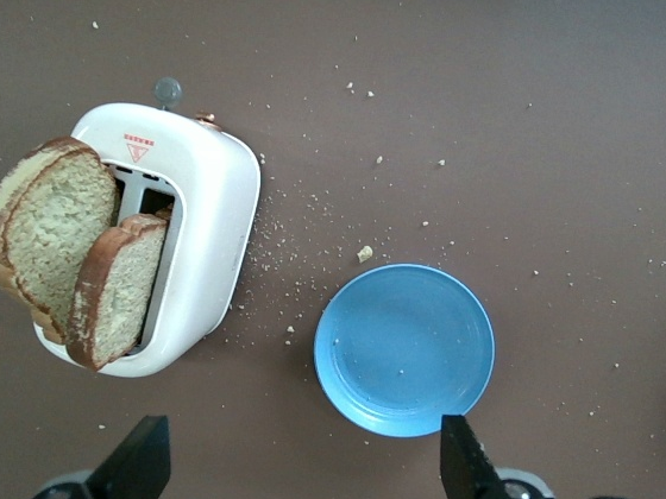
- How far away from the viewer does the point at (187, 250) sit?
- ~362 millimeters
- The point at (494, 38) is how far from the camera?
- ~485 millimeters
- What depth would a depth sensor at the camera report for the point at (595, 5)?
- ~476 millimeters
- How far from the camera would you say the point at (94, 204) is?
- ~342 millimeters
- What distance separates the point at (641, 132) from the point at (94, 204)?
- ~537 millimeters
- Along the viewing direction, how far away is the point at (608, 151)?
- ~492 millimeters
